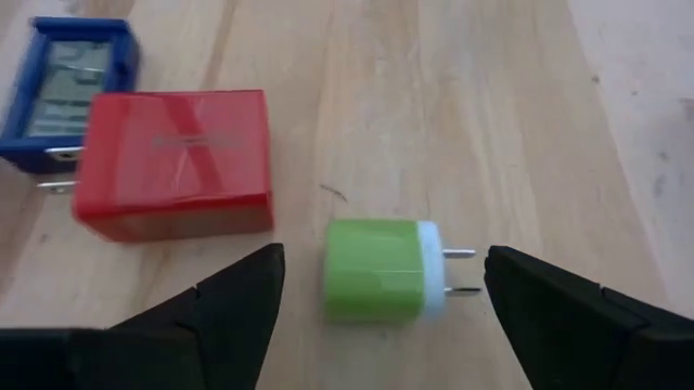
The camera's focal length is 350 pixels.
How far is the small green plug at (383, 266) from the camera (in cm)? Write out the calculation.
Real size ≈ 3.3 cm
Endpoints: (383, 219), (383, 324)
Size in pixels = 324 − 219 = 105 px
Distance = focal length × real size / size in pixels = 350 × 3.3 / 105 = 11.0 cm
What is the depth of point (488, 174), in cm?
14.9
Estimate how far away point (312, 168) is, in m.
0.14
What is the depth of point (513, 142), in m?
0.16
